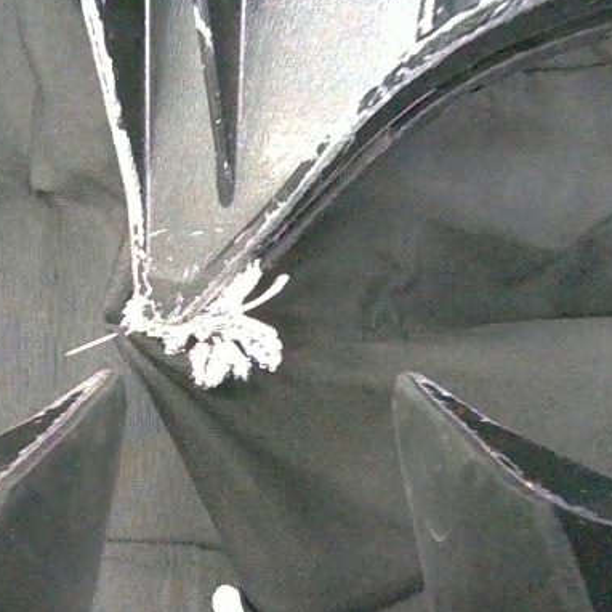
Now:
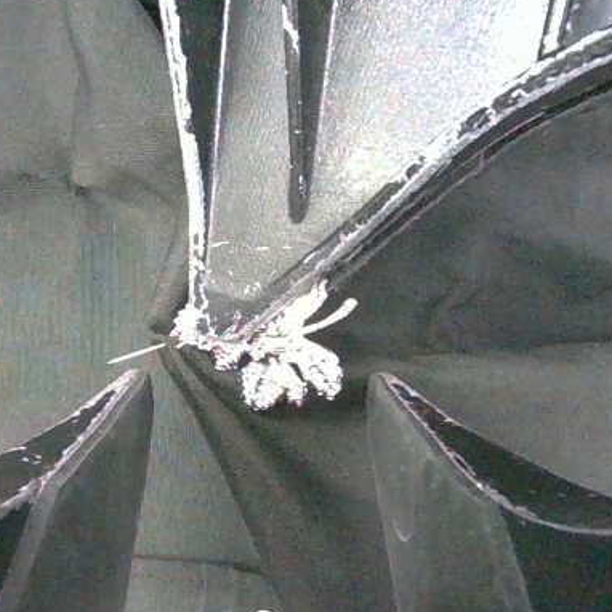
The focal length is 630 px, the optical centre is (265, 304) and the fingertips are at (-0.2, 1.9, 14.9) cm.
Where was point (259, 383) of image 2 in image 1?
[206, 363]
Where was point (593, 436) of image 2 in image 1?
[527, 406]
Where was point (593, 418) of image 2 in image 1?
[526, 390]
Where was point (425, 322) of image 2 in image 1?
[368, 306]
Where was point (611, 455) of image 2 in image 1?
[543, 422]
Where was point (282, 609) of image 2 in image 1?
[243, 582]
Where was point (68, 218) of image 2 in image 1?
[30, 221]
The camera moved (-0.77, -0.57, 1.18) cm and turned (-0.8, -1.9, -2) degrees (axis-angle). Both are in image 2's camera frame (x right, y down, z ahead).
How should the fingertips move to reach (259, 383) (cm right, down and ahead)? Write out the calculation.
Same point in image 1: (206, 363)
Lens distortion: small
Without the rotation = (206, 363) rotated by (0.8, 1.9, 2) degrees = (225, 352)
Disparity in x = 225 − 259 = -34 px
Pixels from centre = 225 − 265 = -40 px
Depth = (focal length × move right − pixels from centre × move ahead) / disparity = (630 × (-0.77) − (-40) × 1.18) / (-34) = (-485.1 − (-47.2)) / (-34) = -437.9 / (-34) = 12.9 cm
Right of the camera = (x − centre x) × depth / focal length = (259 − 265) × 12.9 / 630 = -0.1 cm
Down from the camera = (y − centre y) × depth / focal length = (383 − 304) × 12.9 / 630 = 1.6 cm
Offset = (right, down, depth) − fingertips = (-0.1, 1.6, 12.9) − (-0.2, 1.9, 14.9) = (0.1, -0.3, -2.0) cm
Would the fingertips close on that exact spot? maybe
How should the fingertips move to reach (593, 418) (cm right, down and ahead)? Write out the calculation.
Same point in image 1: (526, 390)
Lens distortion: small
Without the rotation = (526, 390) rotated by (0.8, 1.9, 2) degrees = (547, 392)
Disparity in x = 547 − 593 = -46 px
Pixels from centre = 547 − 265 = 282 px
Depth = (focal length × move right − pixels from centre × move ahead) / disparity = (630 × (-0.77) − 282 × 1.18) / (-46) = (-485.1 − 332.76) / (-46) = -817.86 / (-46) = 17.8 cm
Right of the camera ≈ 9.4 cm
Down from the camera ≈ 3.3 cm
Offset = (right, down, depth) − fingertips = (9.4, 3.3, 17.8) − (-0.2, 1.9, 14.9) = (9.6, 1.4, 2.9) cm
Would the fingertips close on that exact spot? no
